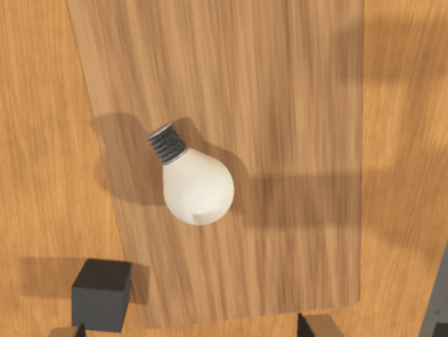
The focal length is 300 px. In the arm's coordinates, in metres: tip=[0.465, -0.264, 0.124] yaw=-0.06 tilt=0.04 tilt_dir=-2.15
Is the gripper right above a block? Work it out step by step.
Block: at (101, 295)
Going straight down, the gripper lands at: (189, 213)
Gap right in the image ≈ -0.079 m
Gap up in the image ≈ -0.079 m
Image right, in the arm's axes = (cos(yaw), sin(yaw)) = (cos(-0.06), sin(-0.06)) = (0.998, -0.060)
Image up, in the arm's axes = (-sin(yaw), cos(yaw)) = (0.060, 0.998)
Move = gap right · image right + gap up · image up = -0.079 · (0.998, -0.060) + (-0.079) · (0.060, 0.998) = (-0.084, -0.074) m
Target = tip + move = (0.465, -0.264) + (-0.084, -0.074) = (0.381, -0.338) m
Distance to move = √((-0.084)² + (-0.074)²) = 0.112 m
Lined up (within 0.02 m)? 0.112 ≥ 0.02, so no
